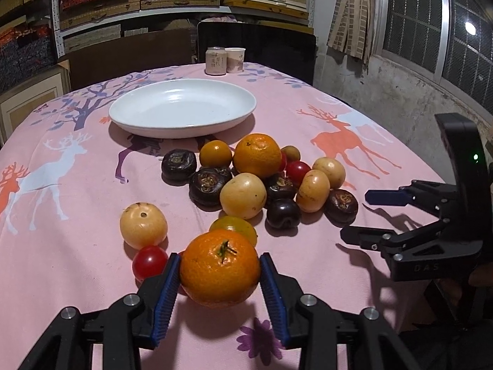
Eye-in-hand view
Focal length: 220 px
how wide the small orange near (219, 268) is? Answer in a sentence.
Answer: Edge to edge, the small orange near (219, 268) spans 4.3 cm.
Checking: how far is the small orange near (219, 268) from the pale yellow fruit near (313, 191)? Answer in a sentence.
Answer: Between the small orange near (219, 268) and the pale yellow fruit near (313, 191), the distance is 13.2 cm.
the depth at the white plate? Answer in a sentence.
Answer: The estimated depth of the white plate from the camera is 37.2 cm.
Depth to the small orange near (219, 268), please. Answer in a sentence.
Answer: As far as I can tell, the small orange near (219, 268) is 10.2 cm from the camera.
